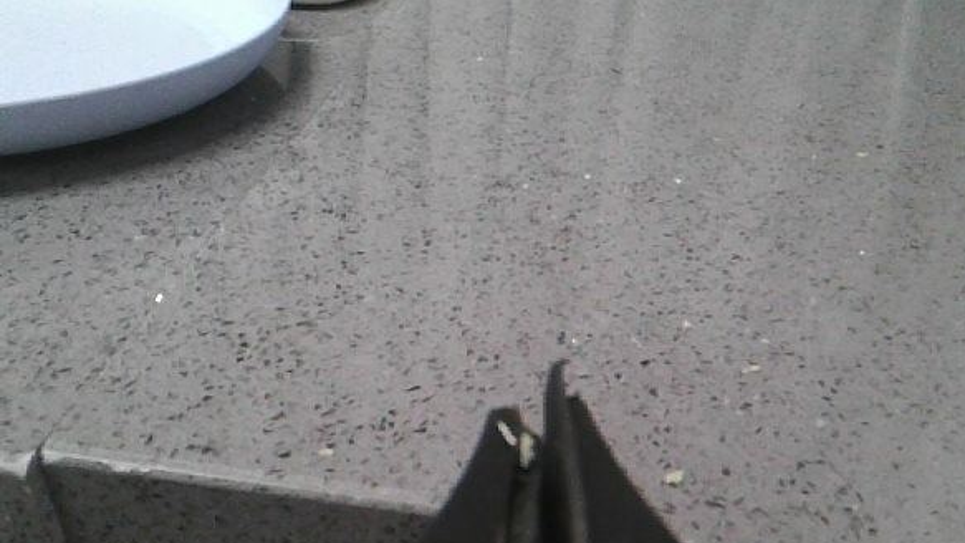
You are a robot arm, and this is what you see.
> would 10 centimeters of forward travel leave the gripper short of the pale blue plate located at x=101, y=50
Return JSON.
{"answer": true}
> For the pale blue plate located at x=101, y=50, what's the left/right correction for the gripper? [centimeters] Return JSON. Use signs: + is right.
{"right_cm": -19}
